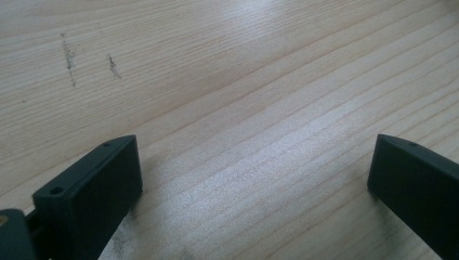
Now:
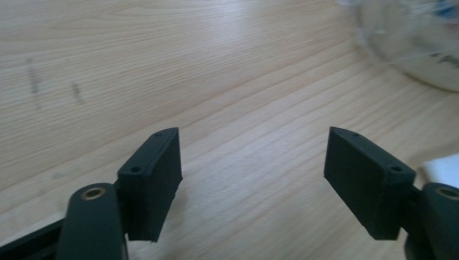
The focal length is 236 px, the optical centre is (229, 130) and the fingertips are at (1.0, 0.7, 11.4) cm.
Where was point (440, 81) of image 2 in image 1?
out of view
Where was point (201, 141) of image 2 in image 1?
[259, 115]
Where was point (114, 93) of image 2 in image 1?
[153, 65]
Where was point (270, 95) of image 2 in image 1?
[336, 60]
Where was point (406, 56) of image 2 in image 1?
out of view
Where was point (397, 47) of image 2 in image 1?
out of view
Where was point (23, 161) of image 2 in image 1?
[60, 142]
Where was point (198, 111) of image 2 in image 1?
[251, 81]
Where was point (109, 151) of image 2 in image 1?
[151, 129]
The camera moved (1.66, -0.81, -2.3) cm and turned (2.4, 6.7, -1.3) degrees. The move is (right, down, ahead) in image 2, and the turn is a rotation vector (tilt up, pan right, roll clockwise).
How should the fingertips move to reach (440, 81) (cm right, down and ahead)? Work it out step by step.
Match in image 1: out of view, so can't triangulate
Depth ≈ 17.1 cm
Right of the camera = (x - centre x) · depth / focal length = (440 - 229) · 17.1 / 236 = 15.3 cm
Down from the camera = (y - centre y) · depth / focal length = (81 - 130) · 17.1 / 236 = -3.6 cm
Offset = (right, down, depth) - fingertips = (15.3, -3.6, 17.1) - (1.0, 0.7, 11.4) = (14.3, -4.3, 5.7) cm
If I closed now, would that point be between the fingertips? no
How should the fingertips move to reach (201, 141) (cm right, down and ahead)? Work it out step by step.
Match in image 1: (259, 115)
Lens distortion: small
Without the rotation = (259, 115) rotated by (-2.4, -6.7, 1.3) degrees = (231, 125)
Disparity in x = 231 - 201 = 30 px
Pixels from centre = 231 - 229 = 2 px
Depth = (focal length · move right - pixels from centre · move ahead) / disparity = (236 · 1.66 - 2 · (-2.3)) / 30 = (391.76 - (-4.6)) / 30 = 396.36 / 30 = 13.2 cm
Right of the camera = (x - centre x) · depth / focal length = (201 - 229) · 13.2 / 236 = -1.6 cm
Down from the camera = (y - centre y) · depth / focal length = (141 - 130) · 13.2 / 236 = 0.6 cm
Offset = (right, down, depth) - fingertips = (-1.6, 0.6, 13.2) - (1.0, 0.7, 11.4) = (-2.6, -0.1, 1.8) cm
If I closed now, would that point be between the fingertips? no
